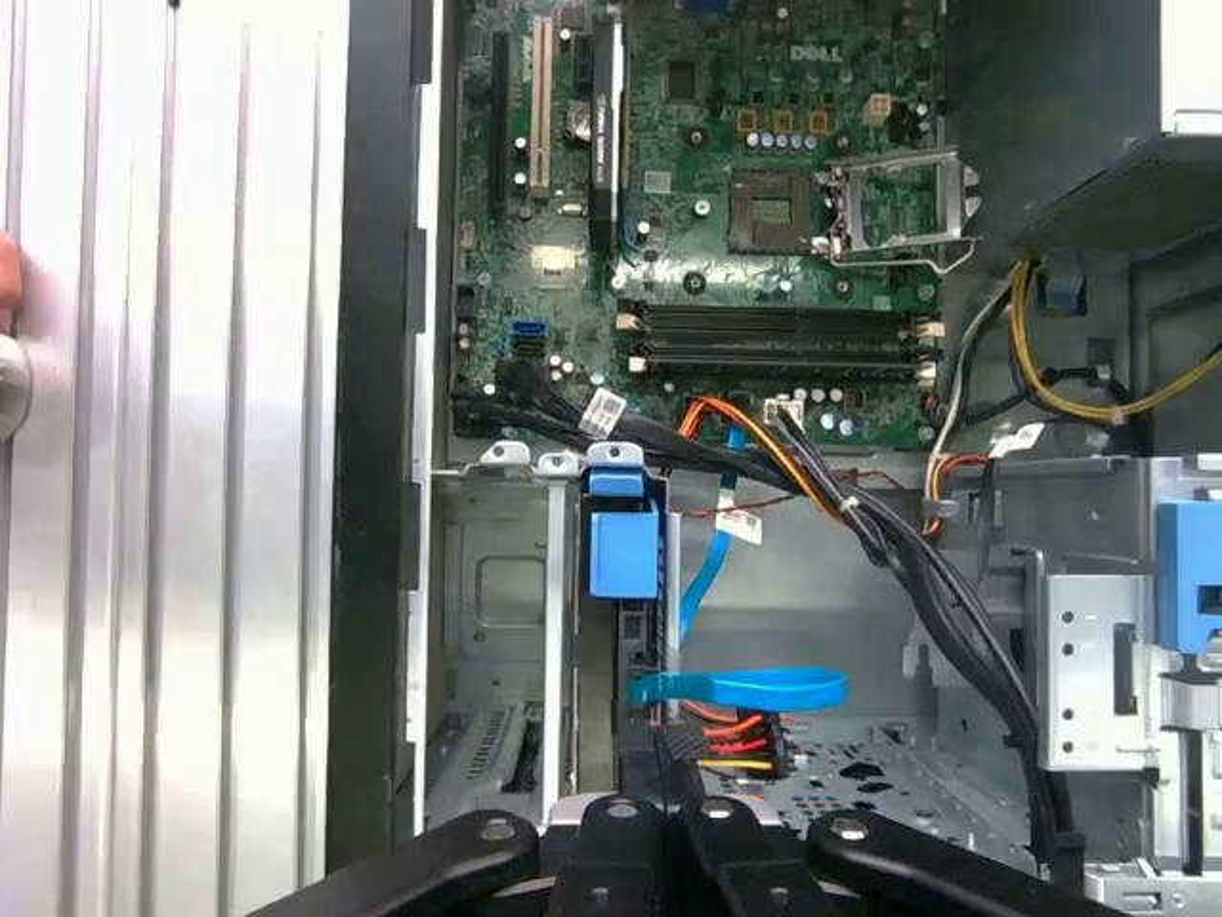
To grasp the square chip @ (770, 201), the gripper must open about 40 mm.
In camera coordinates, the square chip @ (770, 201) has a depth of 383 mm.
